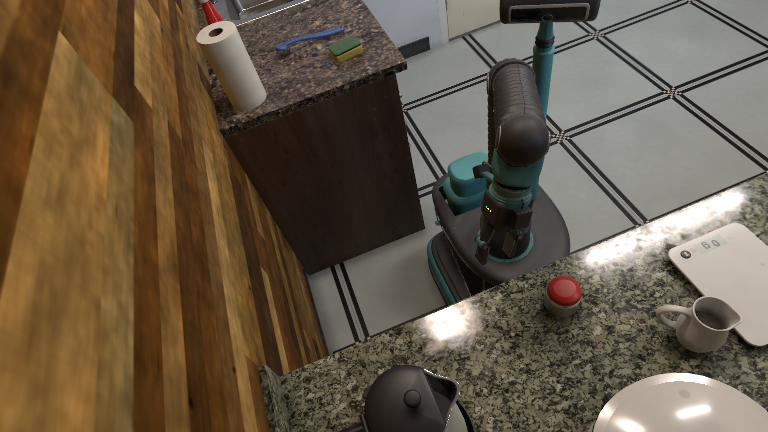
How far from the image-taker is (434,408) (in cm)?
63.5

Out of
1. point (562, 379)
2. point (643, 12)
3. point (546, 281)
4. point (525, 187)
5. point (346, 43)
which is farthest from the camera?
point (643, 12)

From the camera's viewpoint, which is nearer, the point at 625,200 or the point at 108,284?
the point at 108,284

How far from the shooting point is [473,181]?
1.520 metres

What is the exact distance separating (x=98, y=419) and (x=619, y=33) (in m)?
3.036

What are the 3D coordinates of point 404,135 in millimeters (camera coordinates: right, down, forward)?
(72, -284, 1652)

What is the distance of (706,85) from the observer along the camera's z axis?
2317 millimetres

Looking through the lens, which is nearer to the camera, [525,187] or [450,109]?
[525,187]

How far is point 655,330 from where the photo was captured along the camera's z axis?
0.858 meters

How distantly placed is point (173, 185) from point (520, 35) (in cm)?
257.1

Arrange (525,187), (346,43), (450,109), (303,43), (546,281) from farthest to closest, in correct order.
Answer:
(450,109)
(303,43)
(346,43)
(546,281)
(525,187)

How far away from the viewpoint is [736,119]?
2155 mm

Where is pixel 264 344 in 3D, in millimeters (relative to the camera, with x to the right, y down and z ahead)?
(-250, 269, 980)

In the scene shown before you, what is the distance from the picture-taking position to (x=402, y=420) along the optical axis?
62.9cm

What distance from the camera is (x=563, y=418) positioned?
798mm

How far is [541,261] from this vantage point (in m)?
1.438

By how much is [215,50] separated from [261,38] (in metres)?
0.450

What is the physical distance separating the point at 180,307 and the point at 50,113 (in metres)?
0.286

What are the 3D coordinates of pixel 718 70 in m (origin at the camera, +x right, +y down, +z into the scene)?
(1.687, -0.734, 2.364)

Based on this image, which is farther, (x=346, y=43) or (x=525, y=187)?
(x=346, y=43)

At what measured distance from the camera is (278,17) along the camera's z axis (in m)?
1.742

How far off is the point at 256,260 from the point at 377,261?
34.93 inches

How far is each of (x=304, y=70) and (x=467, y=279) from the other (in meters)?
0.917
